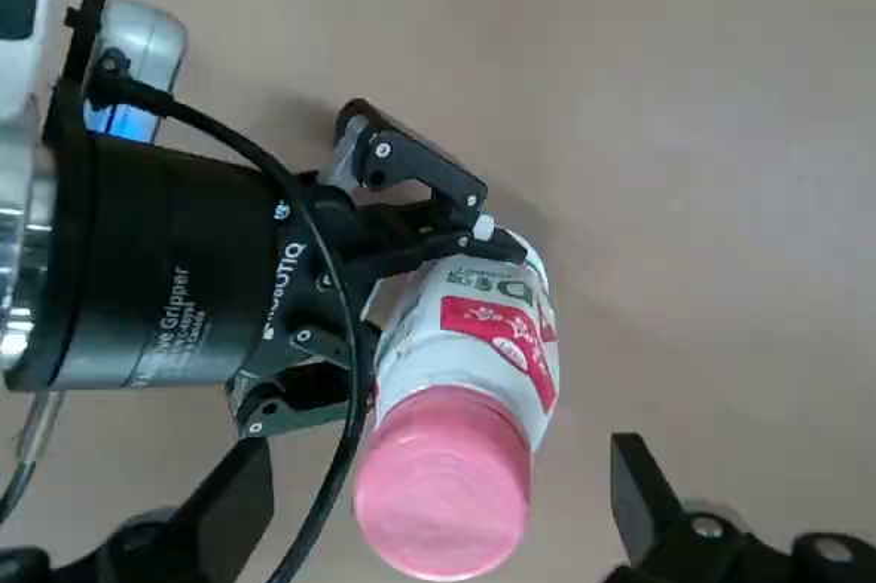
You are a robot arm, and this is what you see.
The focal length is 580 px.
Prompt: Which of the bottle at pixel (472, 332) or the pink cap at pixel (445, 488) has the larger y coordinate if y increases upward in the image?
Response: The bottle

Prompt: If the photo were read like a map with north at the top, which of the bottle at pixel (472, 332) or the pink cap at pixel (445, 488) would be further north?
Response: The bottle

